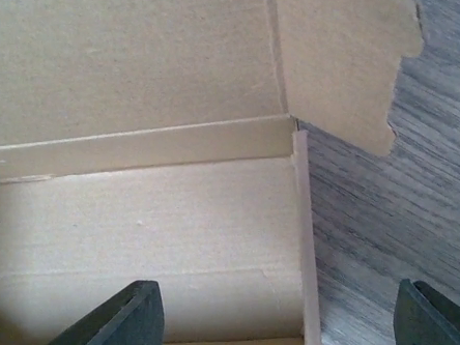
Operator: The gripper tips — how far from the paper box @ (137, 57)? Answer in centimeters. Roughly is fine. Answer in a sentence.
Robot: From the fingertips, the distance to the paper box @ (137, 57) comes to 9 cm.
